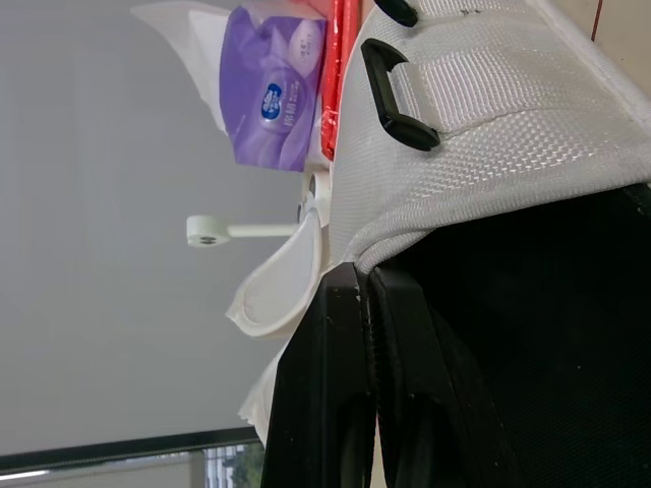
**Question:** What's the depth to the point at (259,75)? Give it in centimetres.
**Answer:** Maybe 29.3 centimetres.

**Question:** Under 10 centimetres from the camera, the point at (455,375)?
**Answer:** yes

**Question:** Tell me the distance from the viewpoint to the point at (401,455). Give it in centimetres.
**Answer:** The camera is 6.3 centimetres from the point at (401,455).

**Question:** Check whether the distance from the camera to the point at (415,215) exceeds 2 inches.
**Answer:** yes

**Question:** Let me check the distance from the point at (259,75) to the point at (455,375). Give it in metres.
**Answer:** 0.281 metres

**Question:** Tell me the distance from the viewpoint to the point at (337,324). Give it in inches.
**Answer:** Roughly 2.7 inches.

